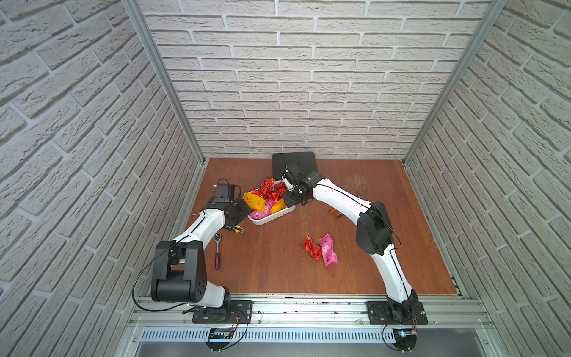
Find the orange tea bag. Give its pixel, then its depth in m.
(257, 204), 0.953 m
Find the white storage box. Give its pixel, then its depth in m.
(257, 221), 0.941 m
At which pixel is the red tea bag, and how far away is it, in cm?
(313, 248), 87.1 cm
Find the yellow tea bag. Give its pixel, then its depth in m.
(279, 205), 0.972 m
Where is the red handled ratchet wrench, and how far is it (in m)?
(217, 237), 0.919 m
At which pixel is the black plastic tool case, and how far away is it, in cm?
(307, 161), 120.6 cm
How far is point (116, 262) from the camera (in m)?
0.671
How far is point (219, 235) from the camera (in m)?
0.923
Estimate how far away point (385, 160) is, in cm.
124.3
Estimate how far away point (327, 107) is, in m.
1.024
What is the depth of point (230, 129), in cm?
112.1
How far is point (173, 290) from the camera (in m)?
0.437
